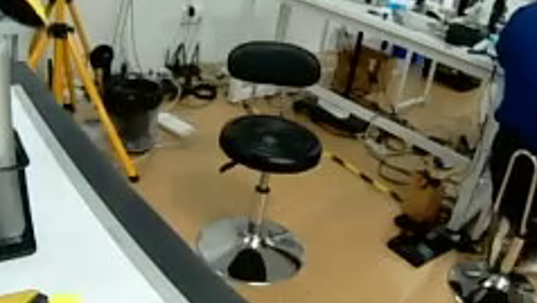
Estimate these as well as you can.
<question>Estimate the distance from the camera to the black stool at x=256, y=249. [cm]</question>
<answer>159.5</answer>
